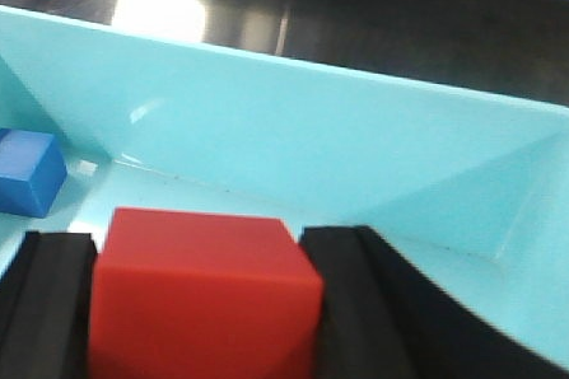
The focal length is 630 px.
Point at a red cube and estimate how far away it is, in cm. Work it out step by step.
Pixel: (204, 312)
Endpoints: (90, 316), (317, 326)
Size in pixels = √((317 - 90)² + (326 - 316)²) = 227 px
Actual size ≈ 3.3 cm
Distance = focal length × actual size / size in pixels = 630 × 3.3 / 227 = 9.2 cm
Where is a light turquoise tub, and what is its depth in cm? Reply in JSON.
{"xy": [479, 183], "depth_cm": 29.5}
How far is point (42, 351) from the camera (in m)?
0.077
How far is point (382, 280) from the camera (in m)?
0.091
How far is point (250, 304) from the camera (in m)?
0.093
